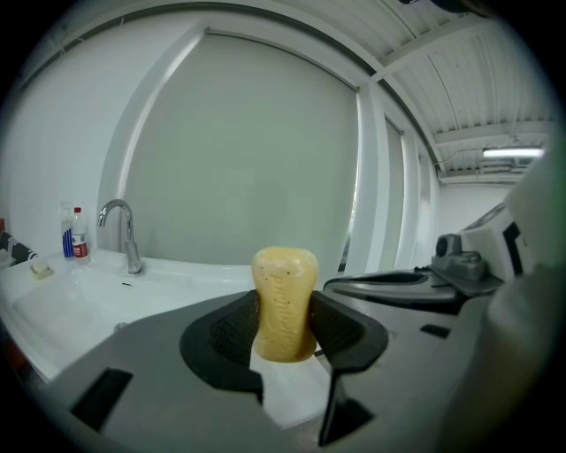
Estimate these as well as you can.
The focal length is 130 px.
The segment joining the surface at (351, 120) and the surface at (277, 332) has a length of 61.4 inches.
The segment joining the surface at (357, 128) and the surface at (272, 132) has a length of 36.4 inches.
The segment joining the surface at (207, 259) and the surface at (195, 268) has a length of 8.4 inches.
In this image, the depth of the surface at (272, 132) is roughly 28.4 inches.
Between the surface at (277, 332) and the surface at (357, 128), the nearer to the camera turns out to be the surface at (277, 332).
Of the surface at (195, 268) and the surface at (207, 259), the one with the larger depth is the surface at (207, 259).
Seen from the camera, the surface at (351, 120) lies further off than the surface at (206, 308) by about 37.2 inches.
